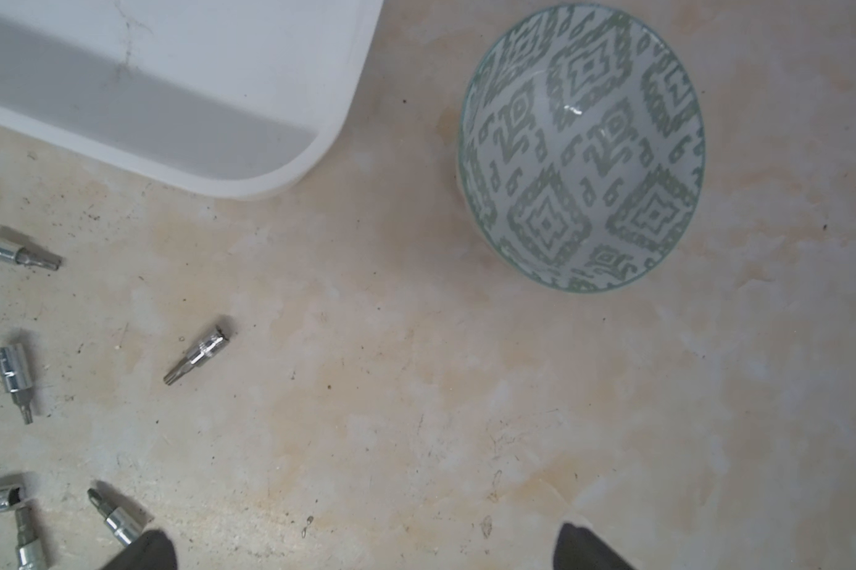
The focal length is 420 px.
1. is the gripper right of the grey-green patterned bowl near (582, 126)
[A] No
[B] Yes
A
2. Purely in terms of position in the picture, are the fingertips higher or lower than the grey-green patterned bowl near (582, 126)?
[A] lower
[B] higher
A
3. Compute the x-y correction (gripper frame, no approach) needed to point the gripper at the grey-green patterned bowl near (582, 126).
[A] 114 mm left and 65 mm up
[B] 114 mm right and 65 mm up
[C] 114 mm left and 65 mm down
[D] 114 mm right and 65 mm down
B
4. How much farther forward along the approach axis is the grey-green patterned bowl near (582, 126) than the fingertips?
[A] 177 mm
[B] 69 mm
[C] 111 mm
A
